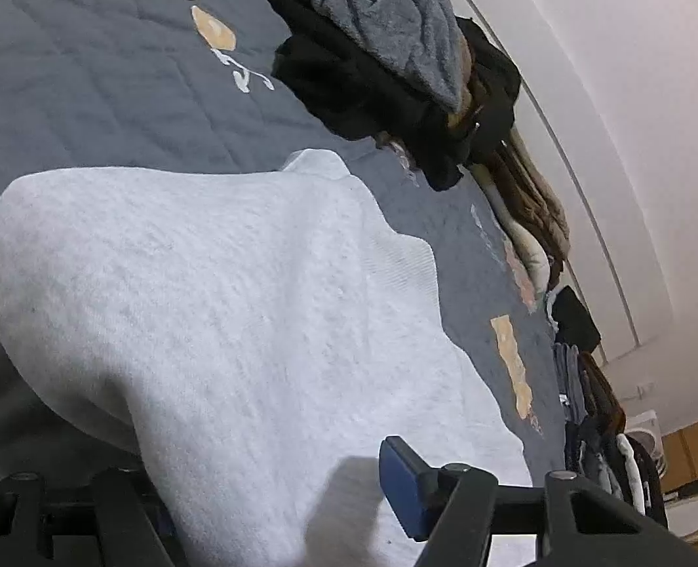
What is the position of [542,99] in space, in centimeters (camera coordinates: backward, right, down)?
(-158.0, 70.3, -66.3)

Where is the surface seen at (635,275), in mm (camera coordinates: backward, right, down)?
(-1727, 1154, -54)

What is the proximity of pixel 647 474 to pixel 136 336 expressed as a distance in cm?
114.0

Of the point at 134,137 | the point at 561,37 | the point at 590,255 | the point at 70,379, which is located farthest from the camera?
the point at 590,255

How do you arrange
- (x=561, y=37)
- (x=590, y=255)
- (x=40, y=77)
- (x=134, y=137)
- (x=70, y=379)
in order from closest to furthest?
(x=70, y=379) → (x=40, y=77) → (x=134, y=137) → (x=561, y=37) → (x=590, y=255)

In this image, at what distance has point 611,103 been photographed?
1527mm

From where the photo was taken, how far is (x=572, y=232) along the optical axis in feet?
5.651

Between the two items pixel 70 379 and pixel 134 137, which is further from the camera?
pixel 134 137

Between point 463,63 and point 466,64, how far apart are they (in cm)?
3.2

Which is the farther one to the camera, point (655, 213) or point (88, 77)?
point (655, 213)

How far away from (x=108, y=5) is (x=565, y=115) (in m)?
1.656

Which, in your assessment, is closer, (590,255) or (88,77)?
(88,77)

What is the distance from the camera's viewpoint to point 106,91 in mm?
252

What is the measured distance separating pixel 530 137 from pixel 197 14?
1.492 metres

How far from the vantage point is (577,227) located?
170.9 centimetres

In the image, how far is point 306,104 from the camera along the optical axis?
50.6 cm

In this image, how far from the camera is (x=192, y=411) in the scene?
0.097 metres

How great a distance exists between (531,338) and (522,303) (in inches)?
4.39

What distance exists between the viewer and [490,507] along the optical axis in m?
0.083

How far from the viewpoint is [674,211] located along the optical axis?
1.600 metres

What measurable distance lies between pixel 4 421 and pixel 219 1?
0.471 m

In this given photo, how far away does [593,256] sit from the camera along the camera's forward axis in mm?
1736

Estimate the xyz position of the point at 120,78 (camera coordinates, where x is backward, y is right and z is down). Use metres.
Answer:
(-0.268, -0.140, -0.134)
